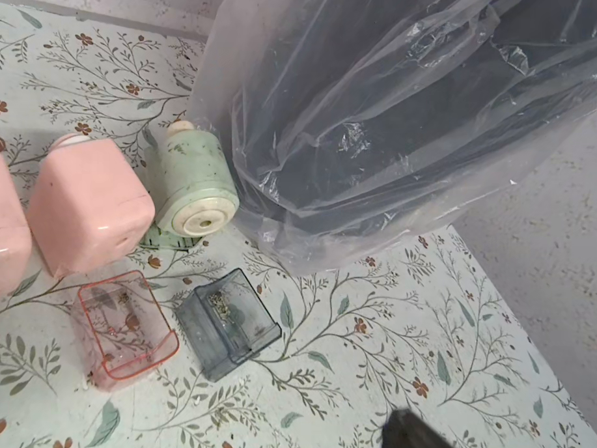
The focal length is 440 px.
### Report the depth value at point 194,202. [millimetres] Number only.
292

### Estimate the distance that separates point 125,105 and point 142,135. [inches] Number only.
1.4

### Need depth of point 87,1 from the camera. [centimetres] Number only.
45.3

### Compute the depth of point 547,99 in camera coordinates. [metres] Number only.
0.299

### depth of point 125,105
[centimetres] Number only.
39.6

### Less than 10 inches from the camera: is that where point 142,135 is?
No.

